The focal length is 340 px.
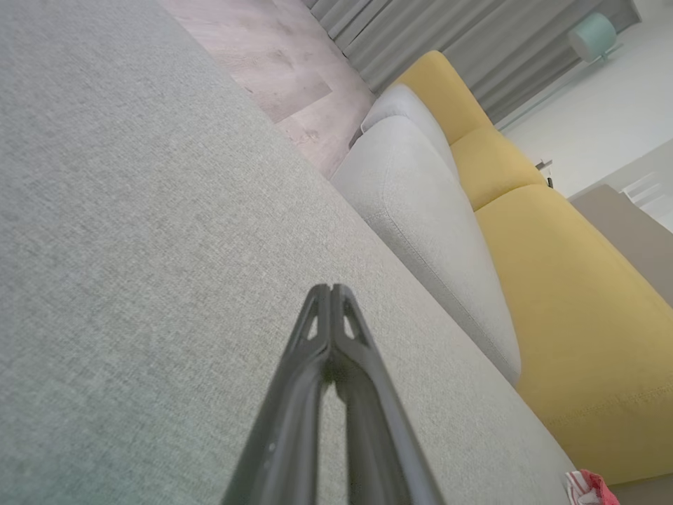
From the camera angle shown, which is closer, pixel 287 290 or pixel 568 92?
pixel 287 290

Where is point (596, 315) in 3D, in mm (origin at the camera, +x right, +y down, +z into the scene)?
(630, 152, 819)

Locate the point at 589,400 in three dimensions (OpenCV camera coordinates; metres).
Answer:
(0.528, 0.310, 0.696)

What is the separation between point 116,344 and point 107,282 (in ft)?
0.085

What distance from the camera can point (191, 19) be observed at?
120.4cm

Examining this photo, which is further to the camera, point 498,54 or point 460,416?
point 498,54

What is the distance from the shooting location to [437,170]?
1.125 m

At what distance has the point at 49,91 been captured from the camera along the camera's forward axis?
160mm

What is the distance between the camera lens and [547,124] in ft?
8.412

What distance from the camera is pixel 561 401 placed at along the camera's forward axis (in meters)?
0.728

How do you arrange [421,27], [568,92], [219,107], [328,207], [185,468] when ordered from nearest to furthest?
[185,468]
[219,107]
[328,207]
[568,92]
[421,27]

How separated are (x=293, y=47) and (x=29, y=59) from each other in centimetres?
219.3

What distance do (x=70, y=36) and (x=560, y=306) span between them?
106.9 centimetres

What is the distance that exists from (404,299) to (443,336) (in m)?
0.071

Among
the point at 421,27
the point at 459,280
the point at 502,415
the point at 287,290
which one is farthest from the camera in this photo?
the point at 421,27

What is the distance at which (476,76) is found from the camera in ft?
10.563

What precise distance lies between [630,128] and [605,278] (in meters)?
1.459

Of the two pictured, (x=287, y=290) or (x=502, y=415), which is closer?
(x=287, y=290)

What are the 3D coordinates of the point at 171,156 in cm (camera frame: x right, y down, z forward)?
(-9.6, -5.6, 19.7)

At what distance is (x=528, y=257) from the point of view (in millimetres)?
1151

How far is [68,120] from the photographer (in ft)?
0.521

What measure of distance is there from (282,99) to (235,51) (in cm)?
24.8

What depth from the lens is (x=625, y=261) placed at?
37.97 inches
